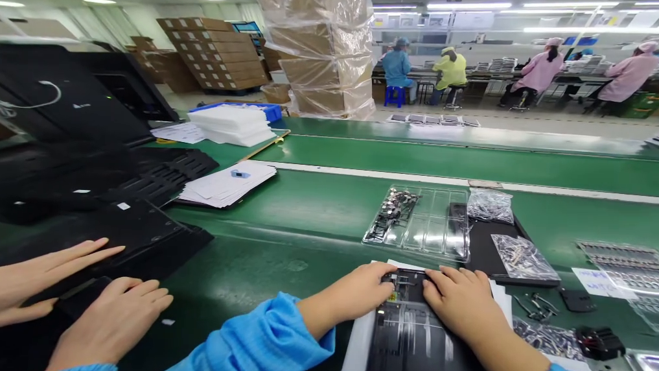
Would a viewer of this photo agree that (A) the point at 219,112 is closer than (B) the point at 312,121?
Yes

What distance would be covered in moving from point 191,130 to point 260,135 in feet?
1.405

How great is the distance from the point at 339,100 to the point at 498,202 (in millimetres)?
1115

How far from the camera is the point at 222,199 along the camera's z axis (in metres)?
0.633

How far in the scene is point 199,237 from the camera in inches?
19.74

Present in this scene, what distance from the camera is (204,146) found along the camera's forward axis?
1005 millimetres

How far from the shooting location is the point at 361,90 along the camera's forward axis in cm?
135.6

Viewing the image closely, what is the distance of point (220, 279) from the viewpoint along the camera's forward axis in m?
0.448

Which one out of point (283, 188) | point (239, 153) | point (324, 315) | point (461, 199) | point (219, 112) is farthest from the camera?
point (219, 112)

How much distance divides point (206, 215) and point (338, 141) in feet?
5.121

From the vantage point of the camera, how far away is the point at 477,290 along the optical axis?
231 millimetres

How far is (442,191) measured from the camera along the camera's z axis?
0.521 meters

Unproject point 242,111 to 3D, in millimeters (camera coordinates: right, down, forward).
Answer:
(-365, -435, 1027)

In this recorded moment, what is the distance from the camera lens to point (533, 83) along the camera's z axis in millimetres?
2338

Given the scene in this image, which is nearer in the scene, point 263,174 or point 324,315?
point 324,315

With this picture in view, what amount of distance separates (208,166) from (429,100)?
4365mm

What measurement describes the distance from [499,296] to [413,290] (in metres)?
0.135

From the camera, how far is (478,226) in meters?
0.401

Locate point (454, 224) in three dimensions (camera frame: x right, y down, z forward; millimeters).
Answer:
(291, 123, 418)

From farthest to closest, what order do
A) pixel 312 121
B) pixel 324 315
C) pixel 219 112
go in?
pixel 312 121, pixel 219 112, pixel 324 315

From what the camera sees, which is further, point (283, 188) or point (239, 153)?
point (239, 153)

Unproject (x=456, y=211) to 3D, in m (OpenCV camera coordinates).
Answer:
(0.318, 0.087, 0.450)

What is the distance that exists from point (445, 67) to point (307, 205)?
401.8 centimetres
